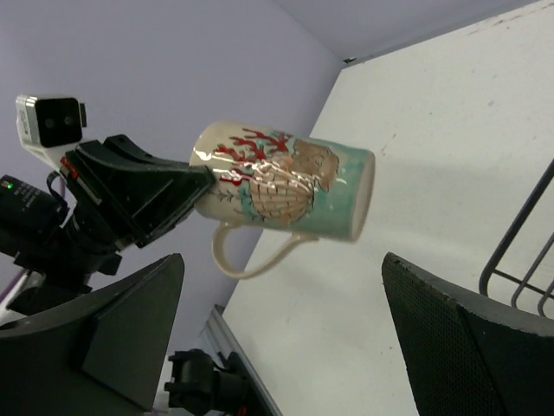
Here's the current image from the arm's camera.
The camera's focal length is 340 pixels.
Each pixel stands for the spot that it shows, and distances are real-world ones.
what is distance between the point at (428, 316) and the point at (148, 178)
=> About 22.6 cm.
what depth is the point at (428, 316) at
=> About 10.2 cm.
Which is nearer in depth, the point at (94, 308) or the point at (527, 160)?
=> The point at (94, 308).
Looking at this photo, what's the depth of the point at (382, 19)?
=> About 69.5 cm.
how far is the point at (382, 39) from the point at (527, 160) in real life
=> About 49.8 cm.
the point at (417, 377) or the point at (148, 178) nearer to camera
=> The point at (417, 377).
what depth is the point at (382, 39) at
=> About 75.1 cm.
